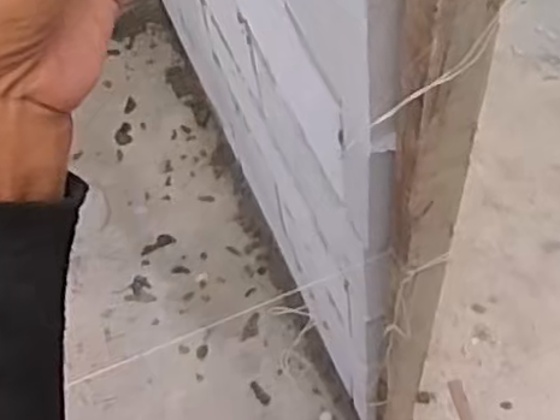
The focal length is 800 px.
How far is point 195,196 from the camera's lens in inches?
69.64

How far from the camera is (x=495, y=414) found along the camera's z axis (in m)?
1.52

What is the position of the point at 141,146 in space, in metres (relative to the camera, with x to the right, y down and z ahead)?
(-0.303, -0.144, 1.842)

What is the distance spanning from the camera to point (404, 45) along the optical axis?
1.789ft

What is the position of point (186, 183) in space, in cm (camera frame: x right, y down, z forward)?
(-19.8, -5.9, 177.8)

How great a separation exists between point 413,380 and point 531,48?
43.55 inches

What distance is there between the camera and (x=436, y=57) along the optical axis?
0.52m

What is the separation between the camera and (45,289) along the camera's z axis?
0.32m

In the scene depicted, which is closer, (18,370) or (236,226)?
(18,370)

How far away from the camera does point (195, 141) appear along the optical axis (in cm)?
184.3

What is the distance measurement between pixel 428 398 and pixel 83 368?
64.9cm

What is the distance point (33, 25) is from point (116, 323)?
1429 millimetres

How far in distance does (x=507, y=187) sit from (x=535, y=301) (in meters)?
0.26

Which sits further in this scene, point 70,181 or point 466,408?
point 466,408

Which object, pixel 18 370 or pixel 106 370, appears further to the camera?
pixel 106 370

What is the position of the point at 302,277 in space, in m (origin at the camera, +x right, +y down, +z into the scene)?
(0.046, 0.124, 1.498)

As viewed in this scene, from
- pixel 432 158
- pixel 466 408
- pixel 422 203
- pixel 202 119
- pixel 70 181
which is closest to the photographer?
pixel 70 181

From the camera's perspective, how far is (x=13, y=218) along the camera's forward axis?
291 mm

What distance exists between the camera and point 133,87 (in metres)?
1.93

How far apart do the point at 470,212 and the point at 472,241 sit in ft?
0.22

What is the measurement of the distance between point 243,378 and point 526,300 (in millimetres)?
602

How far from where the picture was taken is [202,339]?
1.63 m

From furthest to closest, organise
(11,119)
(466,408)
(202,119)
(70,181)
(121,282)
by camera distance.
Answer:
(202,119) → (121,282) → (466,408) → (70,181) → (11,119)
